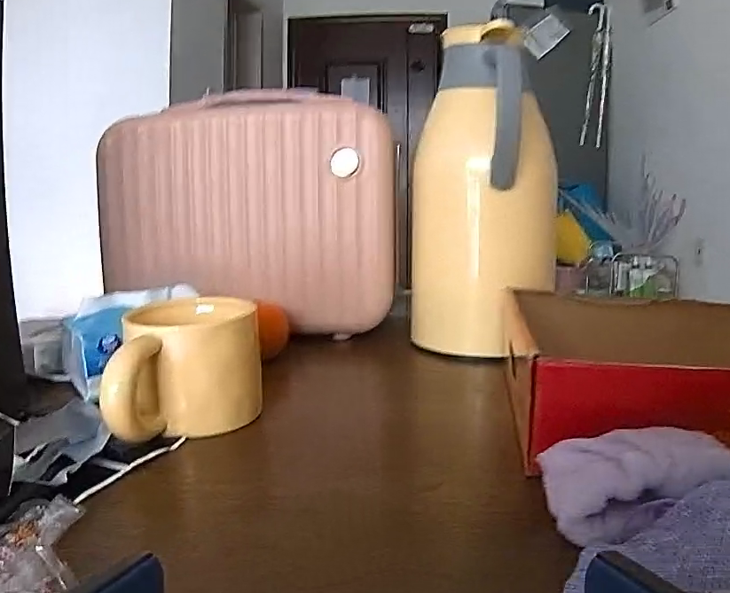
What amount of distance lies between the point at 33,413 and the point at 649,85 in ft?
8.120

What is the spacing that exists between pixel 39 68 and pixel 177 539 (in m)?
2.961

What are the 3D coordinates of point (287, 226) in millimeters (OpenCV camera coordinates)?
(-71, -66, 615)

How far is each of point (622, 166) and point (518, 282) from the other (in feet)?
8.090

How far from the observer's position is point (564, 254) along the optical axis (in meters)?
2.660

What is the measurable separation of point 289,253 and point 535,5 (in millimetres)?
2762

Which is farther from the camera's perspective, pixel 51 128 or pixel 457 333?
pixel 51 128

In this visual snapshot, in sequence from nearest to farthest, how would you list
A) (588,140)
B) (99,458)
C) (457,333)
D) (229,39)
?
(99,458) < (457,333) < (588,140) < (229,39)

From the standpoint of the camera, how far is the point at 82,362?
18.27 inches

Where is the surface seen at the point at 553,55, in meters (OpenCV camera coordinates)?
(0.868, -1.156, 2.898)

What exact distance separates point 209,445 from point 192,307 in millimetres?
113

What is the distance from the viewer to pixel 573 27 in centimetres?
285.4

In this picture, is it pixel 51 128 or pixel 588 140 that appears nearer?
pixel 51 128

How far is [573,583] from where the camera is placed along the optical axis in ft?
0.763

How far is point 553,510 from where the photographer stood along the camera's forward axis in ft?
0.915

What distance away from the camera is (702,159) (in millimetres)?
1843

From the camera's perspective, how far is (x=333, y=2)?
448.4 cm

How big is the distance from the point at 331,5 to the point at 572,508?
4.772 m

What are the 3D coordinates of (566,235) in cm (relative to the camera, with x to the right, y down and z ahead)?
(82.0, -26.5, 264.1)

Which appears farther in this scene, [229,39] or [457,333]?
[229,39]

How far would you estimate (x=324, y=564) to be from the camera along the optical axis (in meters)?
0.268

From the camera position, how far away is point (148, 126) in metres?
0.602

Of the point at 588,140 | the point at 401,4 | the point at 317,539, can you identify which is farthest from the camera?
the point at 401,4
